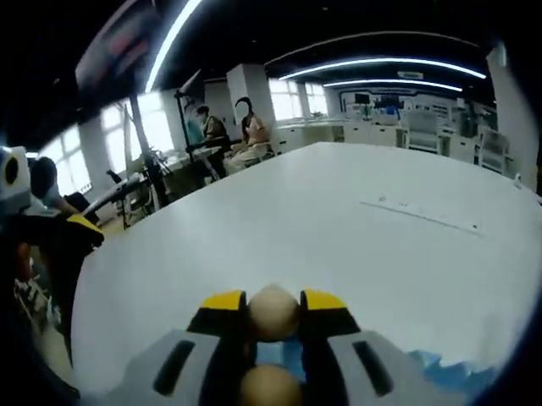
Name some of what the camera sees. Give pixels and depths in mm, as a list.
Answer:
- egg (274, 311): 96 mm

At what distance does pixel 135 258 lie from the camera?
251mm

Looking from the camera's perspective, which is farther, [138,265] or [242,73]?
[242,73]

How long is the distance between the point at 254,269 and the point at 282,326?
0.115 meters

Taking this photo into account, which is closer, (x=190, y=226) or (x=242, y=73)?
(x=190, y=226)

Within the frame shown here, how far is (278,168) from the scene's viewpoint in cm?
56.7

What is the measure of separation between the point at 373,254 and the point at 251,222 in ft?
0.641

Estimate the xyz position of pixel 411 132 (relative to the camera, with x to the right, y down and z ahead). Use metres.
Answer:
(1.636, -0.920, 1.488)

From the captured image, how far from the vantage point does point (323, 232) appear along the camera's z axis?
24.0 centimetres

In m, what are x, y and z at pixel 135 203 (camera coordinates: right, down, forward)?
(-1.556, -0.070, 1.561)

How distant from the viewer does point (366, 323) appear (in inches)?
4.44

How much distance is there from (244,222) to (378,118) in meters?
2.592

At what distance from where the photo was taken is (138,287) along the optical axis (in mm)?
187

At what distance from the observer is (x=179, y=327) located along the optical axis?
134 mm

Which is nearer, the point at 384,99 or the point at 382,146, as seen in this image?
the point at 382,146

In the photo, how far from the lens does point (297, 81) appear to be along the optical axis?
4841 millimetres

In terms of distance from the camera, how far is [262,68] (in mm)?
3367

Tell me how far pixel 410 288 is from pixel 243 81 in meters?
4.379
